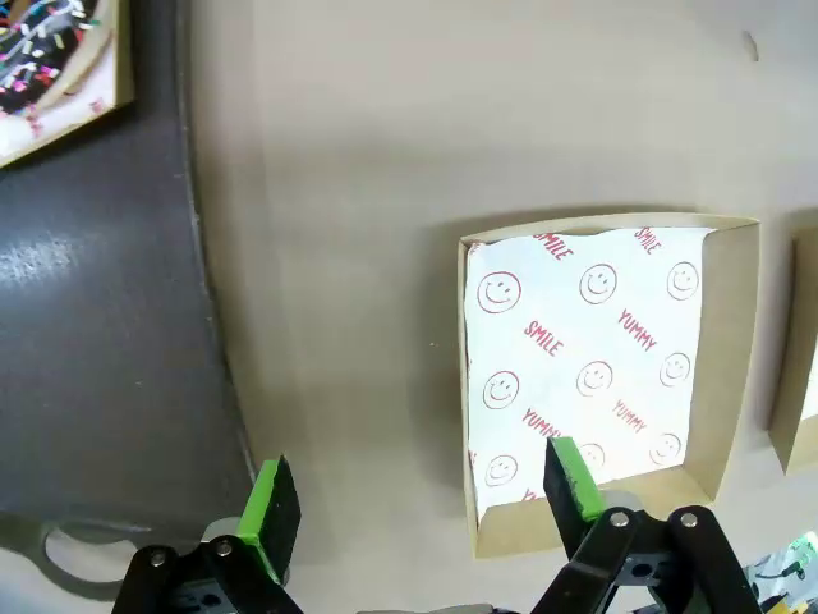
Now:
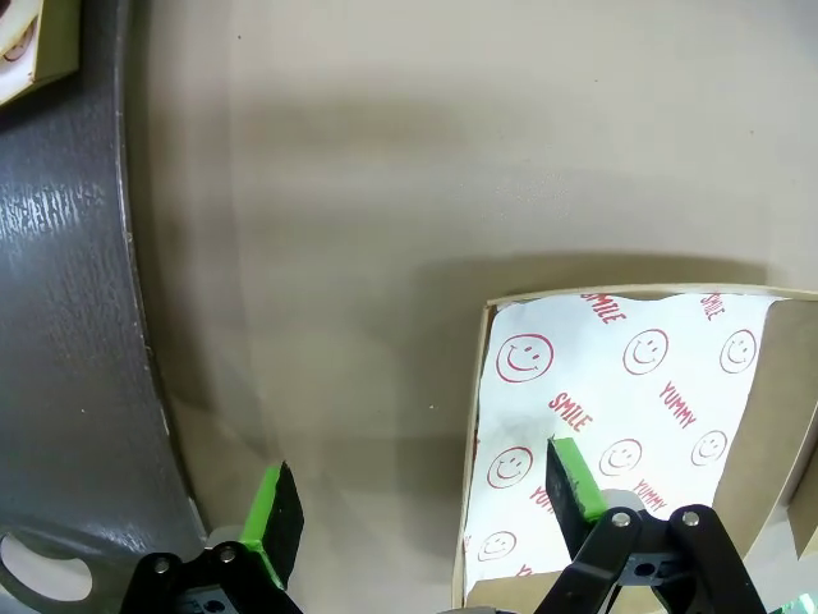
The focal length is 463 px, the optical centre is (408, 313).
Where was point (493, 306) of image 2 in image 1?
[466, 246]
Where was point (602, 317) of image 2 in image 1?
[554, 254]
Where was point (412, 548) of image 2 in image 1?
[428, 478]
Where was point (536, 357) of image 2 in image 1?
[507, 291]
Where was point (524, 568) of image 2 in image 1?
[528, 493]
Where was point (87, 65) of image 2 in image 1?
[143, 97]
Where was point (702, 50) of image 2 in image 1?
[610, 42]
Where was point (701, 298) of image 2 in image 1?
[634, 232]
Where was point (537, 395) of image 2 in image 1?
[513, 324]
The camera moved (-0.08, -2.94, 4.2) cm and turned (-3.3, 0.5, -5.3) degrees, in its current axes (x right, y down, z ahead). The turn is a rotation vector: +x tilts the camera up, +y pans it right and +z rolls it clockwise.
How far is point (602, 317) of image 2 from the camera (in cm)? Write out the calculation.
Match in image 1: (554, 254)
Lens distortion: too large to triangulate
Depth by eye ~ 14.0 cm
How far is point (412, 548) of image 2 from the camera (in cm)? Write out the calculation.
Match in image 1: (428, 478)
Lens distortion: too large to triangulate
Depth by eye ~ 17.3 cm
